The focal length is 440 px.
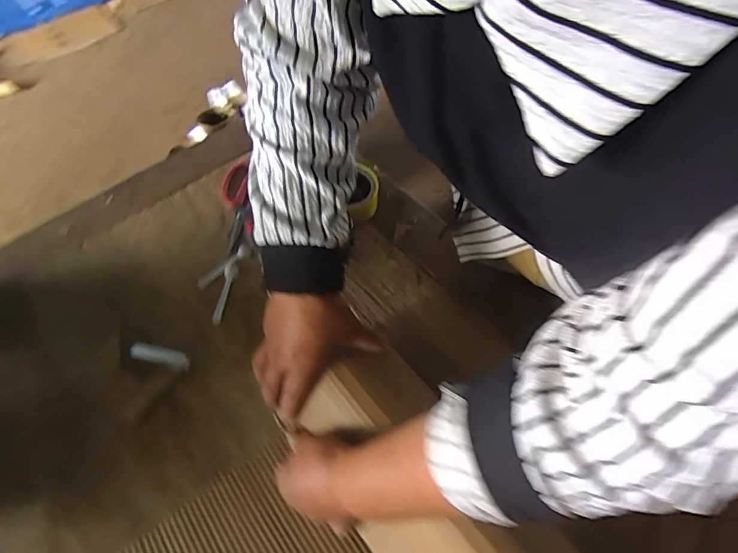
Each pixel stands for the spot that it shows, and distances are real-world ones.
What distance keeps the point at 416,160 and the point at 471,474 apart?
1293mm

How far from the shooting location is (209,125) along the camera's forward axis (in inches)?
49.09

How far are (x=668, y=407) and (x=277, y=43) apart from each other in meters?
0.340

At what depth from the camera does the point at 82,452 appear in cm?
50.5

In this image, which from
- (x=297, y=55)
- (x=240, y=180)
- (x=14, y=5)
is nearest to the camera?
(x=297, y=55)

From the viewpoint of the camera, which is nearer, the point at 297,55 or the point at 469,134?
the point at 469,134

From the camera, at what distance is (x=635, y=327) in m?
0.199

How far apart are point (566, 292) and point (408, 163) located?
1069 millimetres

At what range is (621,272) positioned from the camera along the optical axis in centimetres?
21.4

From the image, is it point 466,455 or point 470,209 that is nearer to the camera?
point 466,455

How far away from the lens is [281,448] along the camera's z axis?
0.516 meters

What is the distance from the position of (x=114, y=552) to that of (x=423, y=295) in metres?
0.468

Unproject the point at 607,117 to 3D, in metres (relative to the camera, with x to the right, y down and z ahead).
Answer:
(0.084, -0.056, 0.155)

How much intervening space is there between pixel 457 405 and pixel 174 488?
0.362 m

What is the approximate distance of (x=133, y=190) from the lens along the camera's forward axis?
0.760 m

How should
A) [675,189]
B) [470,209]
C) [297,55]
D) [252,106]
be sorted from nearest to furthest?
1. [675,189]
2. [297,55]
3. [252,106]
4. [470,209]

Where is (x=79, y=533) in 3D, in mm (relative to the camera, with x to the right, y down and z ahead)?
(-304, 270, 465)

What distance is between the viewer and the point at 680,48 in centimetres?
13.2

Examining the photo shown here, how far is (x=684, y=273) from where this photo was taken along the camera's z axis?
0.171m

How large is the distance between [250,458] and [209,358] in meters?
0.146

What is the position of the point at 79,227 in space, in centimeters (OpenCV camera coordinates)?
(-45.3, -7.6, 69.3)

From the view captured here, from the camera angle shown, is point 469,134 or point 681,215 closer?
point 681,215

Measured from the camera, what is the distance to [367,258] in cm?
66.8
